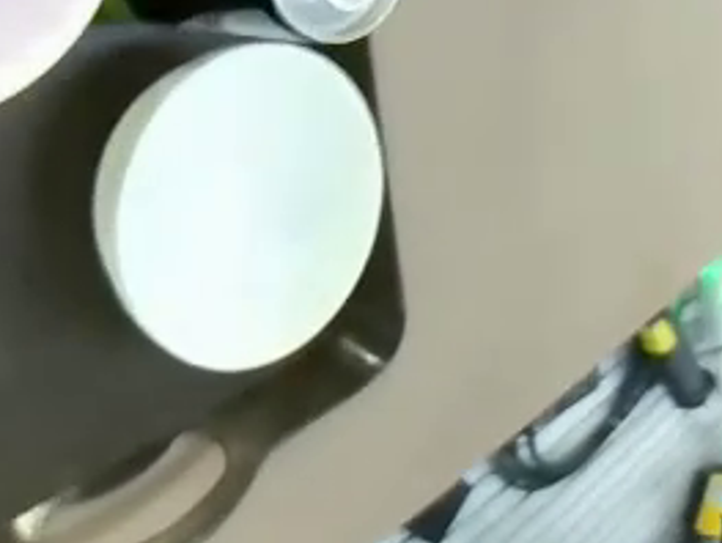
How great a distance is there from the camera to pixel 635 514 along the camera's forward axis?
1.07 metres

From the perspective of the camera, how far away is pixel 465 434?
0.56 meters

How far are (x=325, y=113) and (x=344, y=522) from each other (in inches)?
9.81

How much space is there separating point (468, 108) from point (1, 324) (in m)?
0.25

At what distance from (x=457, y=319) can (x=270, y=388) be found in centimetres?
12.7

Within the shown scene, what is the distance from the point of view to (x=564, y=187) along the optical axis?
22.02 inches

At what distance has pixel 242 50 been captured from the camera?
0.32m

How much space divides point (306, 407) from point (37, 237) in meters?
0.15

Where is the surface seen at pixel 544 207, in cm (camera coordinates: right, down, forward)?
(10.3, -3.5, 54.9)

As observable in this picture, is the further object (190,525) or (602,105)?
(602,105)

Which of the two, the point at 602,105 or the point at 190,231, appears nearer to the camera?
the point at 190,231

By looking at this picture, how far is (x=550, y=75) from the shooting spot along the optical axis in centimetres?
52.3

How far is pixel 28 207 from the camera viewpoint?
347mm

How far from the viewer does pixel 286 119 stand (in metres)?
0.34

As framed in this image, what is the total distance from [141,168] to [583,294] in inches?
14.19

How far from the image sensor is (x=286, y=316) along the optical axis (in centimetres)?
36.6

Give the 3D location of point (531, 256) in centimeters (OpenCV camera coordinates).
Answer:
(9.5, -0.8, 55.2)

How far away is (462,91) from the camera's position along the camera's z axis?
476 mm

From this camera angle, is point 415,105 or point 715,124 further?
point 715,124

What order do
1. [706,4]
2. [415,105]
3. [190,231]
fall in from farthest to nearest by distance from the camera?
[706,4]
[415,105]
[190,231]

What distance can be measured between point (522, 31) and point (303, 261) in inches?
8.15

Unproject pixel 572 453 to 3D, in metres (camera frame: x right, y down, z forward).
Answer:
(0.200, 0.176, 0.927)

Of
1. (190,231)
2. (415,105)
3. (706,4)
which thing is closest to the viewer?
(190,231)
